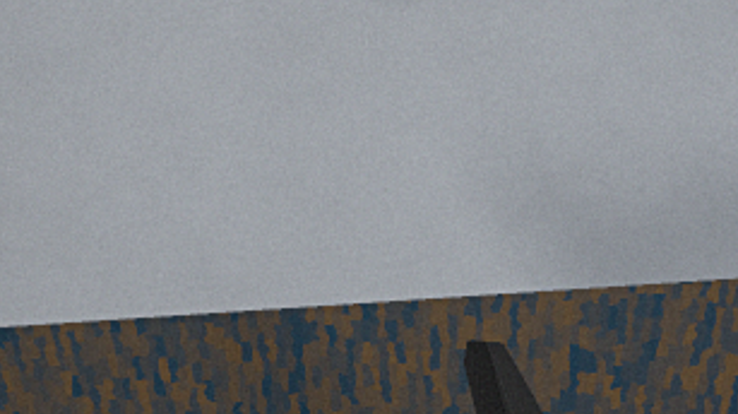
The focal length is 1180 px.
**Give me the depth of the spot at <381, 208>. Round it.**
57 cm

**How far away from the viewer does the spot at <683, 410> sit? Round it.**
180 cm

**The spot at <465, 160> is how far from the spot at <611, 210>? Round it.**
8 cm

**Let me know the depth of the spot at <465, 160>. Round it.**
56 cm

**How far is the spot at <155, 285> from where the picture was taken? Round it.**
59 cm

**I want to know how far the spot at <611, 210> is from the camera. Round it.**
58 cm

**Distance from the spot at <683, 410> to the spot at <381, 208>? Round it.**
134 cm

